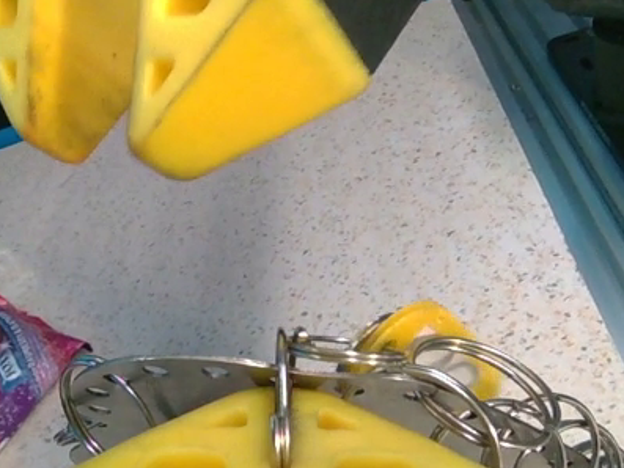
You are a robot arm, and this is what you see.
Tell me how far into the scene the spot at (491, 153) sits, measured from the camera. [meters] Roughly is fine.
0.41

Distance of the spot at (225, 442) from the lens in meters? Roughly is fine.
0.08

How far off is the spot at (439, 156) from whoever took this picture in meters? Roughly is fine.
0.43

